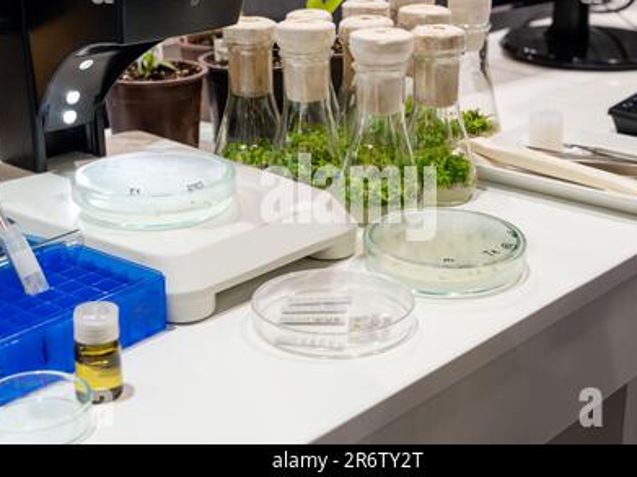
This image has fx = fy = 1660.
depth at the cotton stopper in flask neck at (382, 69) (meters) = 1.104
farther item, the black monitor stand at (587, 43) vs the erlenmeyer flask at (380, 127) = black monitor stand
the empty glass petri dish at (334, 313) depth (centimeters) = 104.4
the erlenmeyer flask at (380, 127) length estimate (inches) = 5.2
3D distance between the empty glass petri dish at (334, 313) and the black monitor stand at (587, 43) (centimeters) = 73.4
